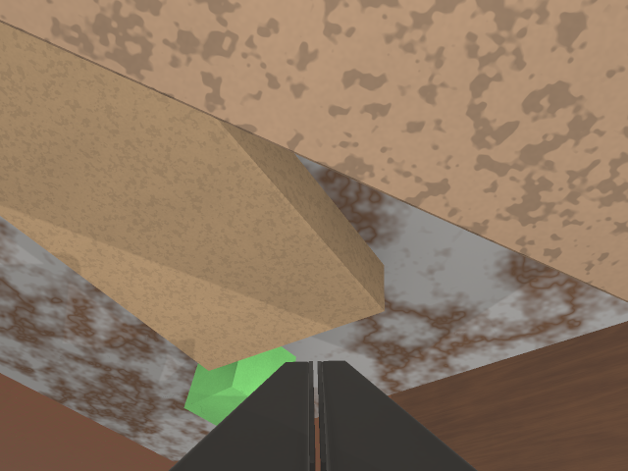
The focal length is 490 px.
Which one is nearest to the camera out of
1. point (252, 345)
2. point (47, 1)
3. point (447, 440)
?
point (47, 1)

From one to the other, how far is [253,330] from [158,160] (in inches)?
3.33

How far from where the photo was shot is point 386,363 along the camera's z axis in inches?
9.96

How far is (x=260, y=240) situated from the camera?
0.17m

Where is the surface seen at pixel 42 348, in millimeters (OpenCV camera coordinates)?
(-154, 64, 277)

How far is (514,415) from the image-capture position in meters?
0.55

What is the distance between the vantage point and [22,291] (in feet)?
0.80

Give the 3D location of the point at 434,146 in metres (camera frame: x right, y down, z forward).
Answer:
(0.015, -0.011, 0.061)

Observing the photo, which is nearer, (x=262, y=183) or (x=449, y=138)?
(x=449, y=138)

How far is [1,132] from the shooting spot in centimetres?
14.7

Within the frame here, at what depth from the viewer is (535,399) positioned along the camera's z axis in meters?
0.55

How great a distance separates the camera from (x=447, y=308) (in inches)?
8.64

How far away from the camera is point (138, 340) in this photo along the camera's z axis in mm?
262

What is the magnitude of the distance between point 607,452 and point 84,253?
0.51m

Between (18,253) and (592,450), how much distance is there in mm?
523

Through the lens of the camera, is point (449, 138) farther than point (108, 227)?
No

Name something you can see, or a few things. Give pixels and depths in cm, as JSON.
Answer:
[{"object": "box", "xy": [174, 210], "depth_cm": 16.1}, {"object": "block", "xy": [232, 384], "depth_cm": 21.6}]

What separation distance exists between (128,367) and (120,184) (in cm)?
16.2
